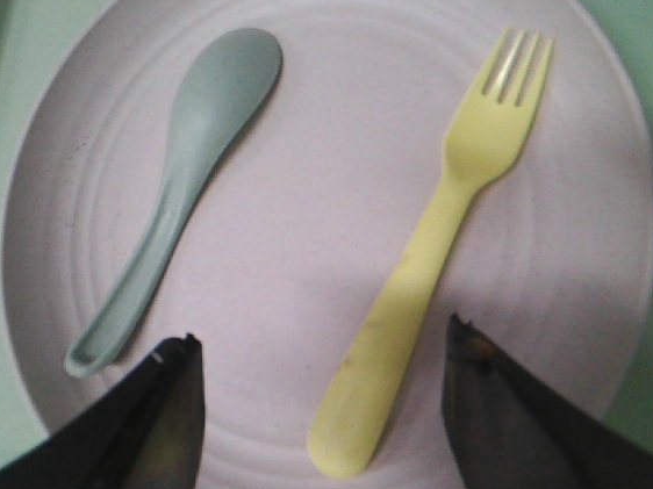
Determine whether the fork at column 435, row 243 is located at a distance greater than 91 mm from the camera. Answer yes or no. yes
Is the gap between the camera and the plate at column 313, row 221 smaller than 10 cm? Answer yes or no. no
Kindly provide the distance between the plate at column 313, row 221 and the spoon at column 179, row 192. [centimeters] 5.4 cm
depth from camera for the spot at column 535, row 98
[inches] 7.6 in
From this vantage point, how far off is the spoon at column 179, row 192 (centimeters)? 22.0 cm
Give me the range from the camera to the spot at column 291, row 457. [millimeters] 203 mm
